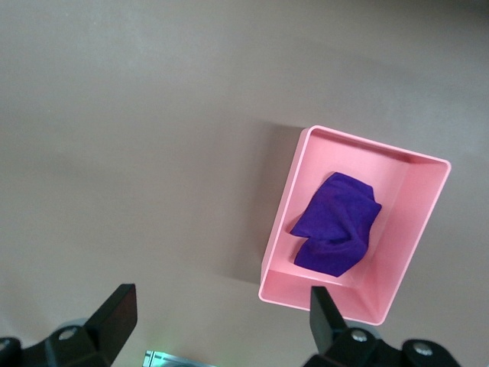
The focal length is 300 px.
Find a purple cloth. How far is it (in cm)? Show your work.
Location: (338, 217)
Endpoints: (318, 271), (350, 176)
Apparent size = √((350 - 318)² + (271 - 176)²) = 100 px
Physical size ≈ 20.5 cm
Distance from the camera = focal length × physical size / apparent size = 300 × 20.5 / 100 = 61.5 cm
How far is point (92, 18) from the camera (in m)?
0.506
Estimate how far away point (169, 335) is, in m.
0.668
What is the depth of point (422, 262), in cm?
62.2
